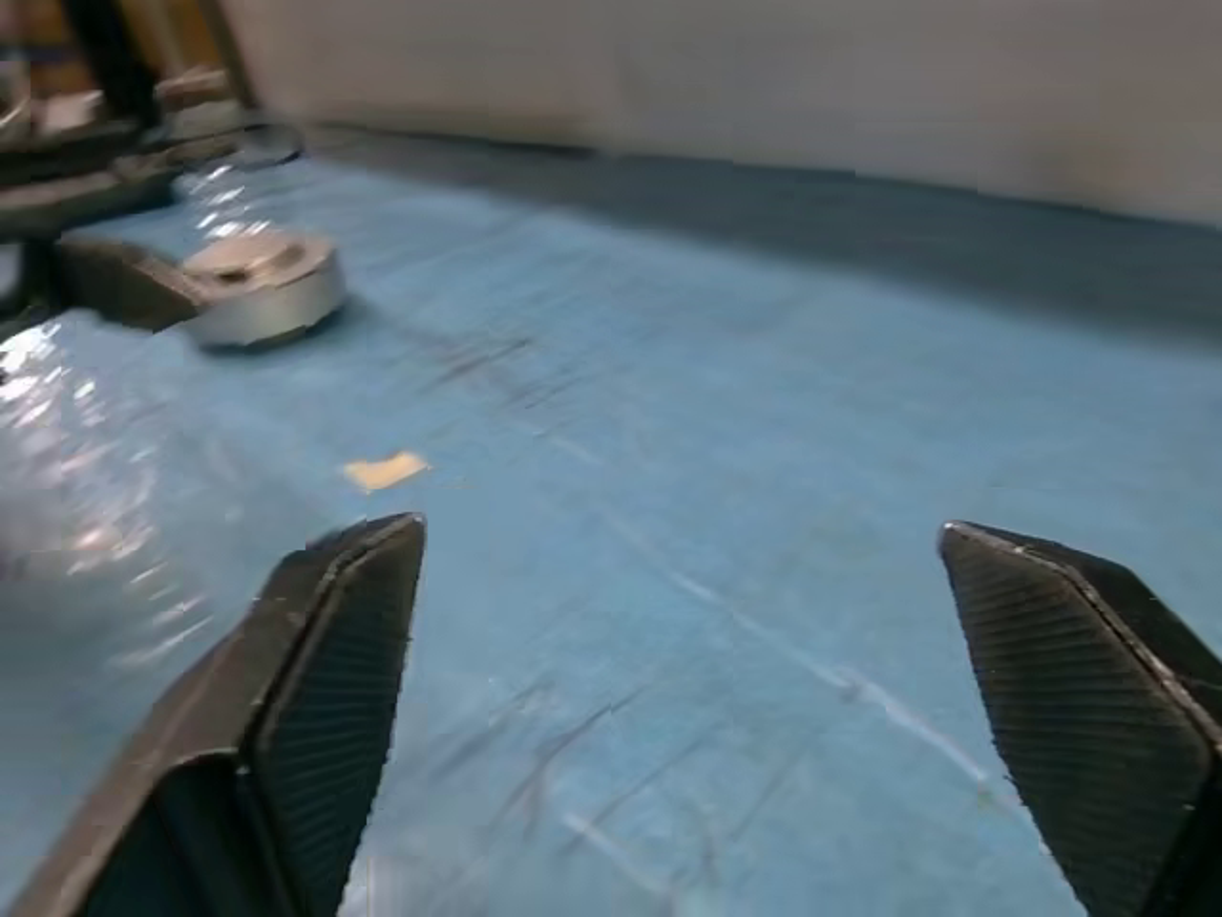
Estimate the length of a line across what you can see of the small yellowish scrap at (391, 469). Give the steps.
Real size ≈ 3.2 cm
Opposite edges: (350, 479), (426, 462)
Size in pixels = sqrt((426 - 350)^2 + (479 - 462)^2) = 78 px
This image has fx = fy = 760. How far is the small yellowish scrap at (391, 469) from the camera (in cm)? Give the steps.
Distance = focal length * real size / size in pixels = 760 * 3.2 / 78 = 31.2 cm
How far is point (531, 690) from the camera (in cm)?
21.2
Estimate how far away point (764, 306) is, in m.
0.418
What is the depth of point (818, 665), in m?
0.211
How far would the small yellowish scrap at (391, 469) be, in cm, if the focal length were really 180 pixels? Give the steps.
Distance = focal length * real size / size in pixels = 180 * 3.2 / 78 = 7.4 cm
